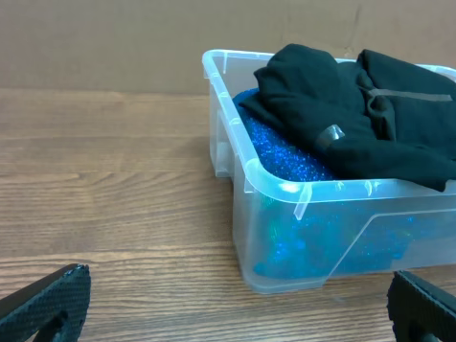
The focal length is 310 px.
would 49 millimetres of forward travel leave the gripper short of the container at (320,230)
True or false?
true
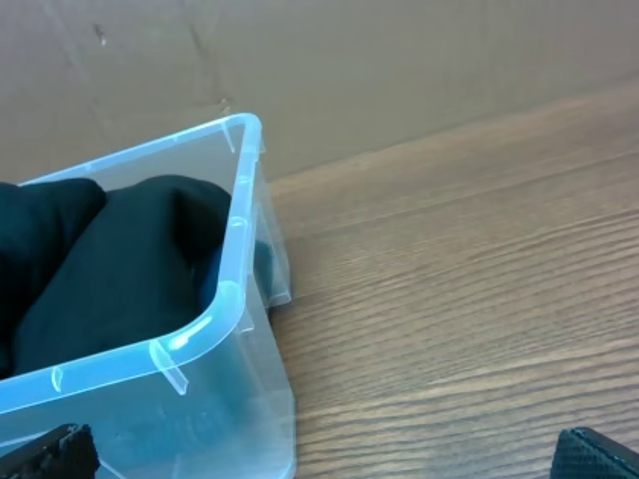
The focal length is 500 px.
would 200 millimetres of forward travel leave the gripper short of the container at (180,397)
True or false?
false
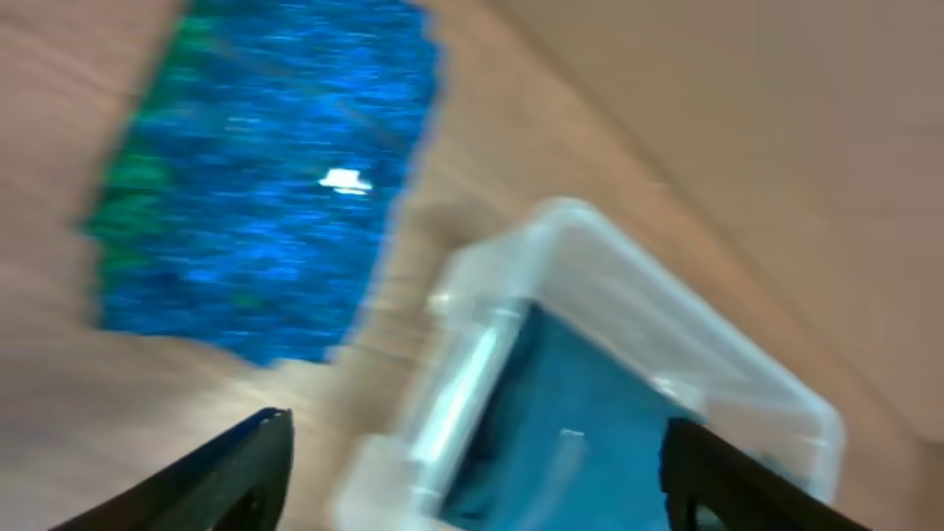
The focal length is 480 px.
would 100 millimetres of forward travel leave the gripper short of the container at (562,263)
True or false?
true
